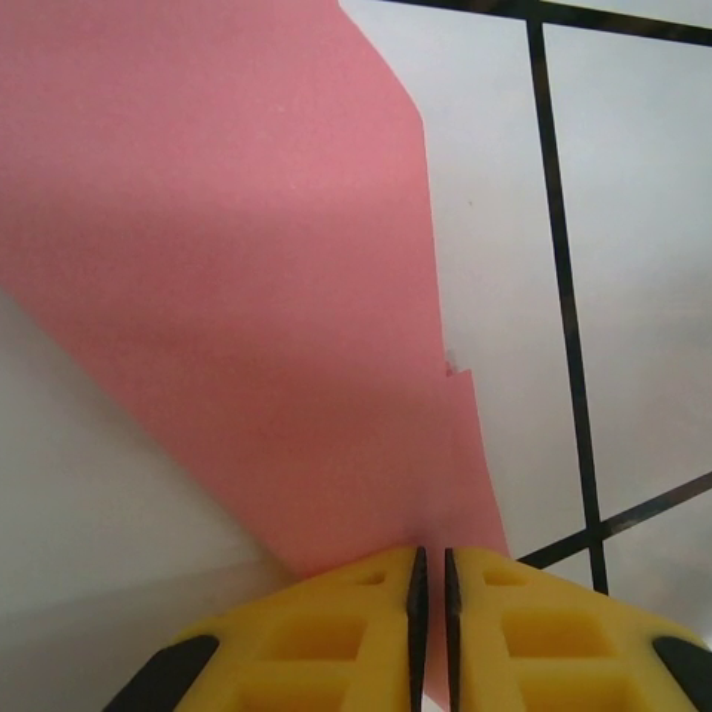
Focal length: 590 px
1. Must the jaws be moved left so they line up with the pink sheet at <190, 177>? Yes or no?
Yes.
2. If the hand keeps moving straight where it points, how far until the fingertips are level with the pink sheet at <190, 177> in centimetres?
0.9 centimeters.
